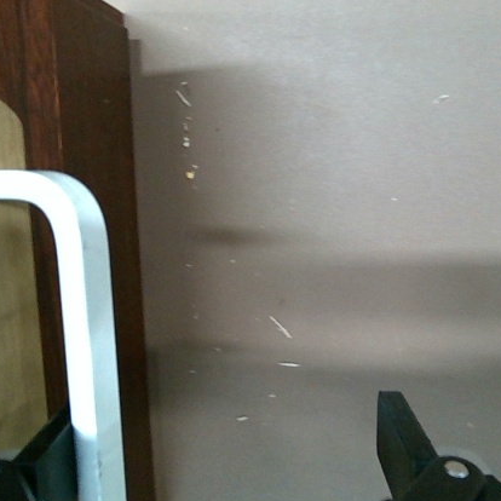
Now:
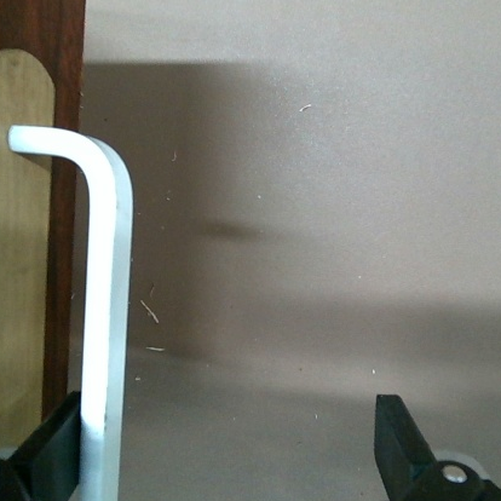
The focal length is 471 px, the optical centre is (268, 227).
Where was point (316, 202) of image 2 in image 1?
[462, 200]
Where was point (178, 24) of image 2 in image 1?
[293, 19]
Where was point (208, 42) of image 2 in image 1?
[328, 35]
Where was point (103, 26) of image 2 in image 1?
[209, 28]
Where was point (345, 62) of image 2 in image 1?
[488, 43]
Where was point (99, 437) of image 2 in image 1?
moved
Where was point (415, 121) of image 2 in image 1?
out of view
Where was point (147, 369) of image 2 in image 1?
[282, 386]
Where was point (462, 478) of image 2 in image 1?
on the gripper
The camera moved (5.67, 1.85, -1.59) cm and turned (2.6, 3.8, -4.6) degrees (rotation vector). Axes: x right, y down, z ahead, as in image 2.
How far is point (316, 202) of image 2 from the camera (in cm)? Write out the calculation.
Match in image 1: (462, 200)
Lens distortion: small
Without the rotation = (462, 200) rotated by (-2.6, -3.8, 4.6) degrees = (427, 236)
Shift in x = 427 - 316 = 111 px
Pixels from centre = 427 - 268 = 159 px
Depth = (focal length × move right - pixels from centre × move ahead) / shift = (471 × 5.67 - 159 × (-1.59)) / 111 = (2670.57 - (-252.81)) / 111 = 2923.38 / 111 = 26.3 cm
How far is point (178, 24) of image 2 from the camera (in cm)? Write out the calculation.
Match in image 1: (293, 19)
Lens distortion: small
Without the rotation = (293, 19) rotated by (-2.6, -3.8, 4.6) degrees = (277, 46)
Shift in x = 277 - 178 = 99 px
Pixels from centre = 277 - 268 = 9 px
Depth = (focal length × move right - pixels from centre × move ahead) / shift = (471 × 5.67 - 9 × (-1.59)) / 99 = (2670.57 - (-14.31)) / 99 = 2684.88 / 99 = 27.1 cm
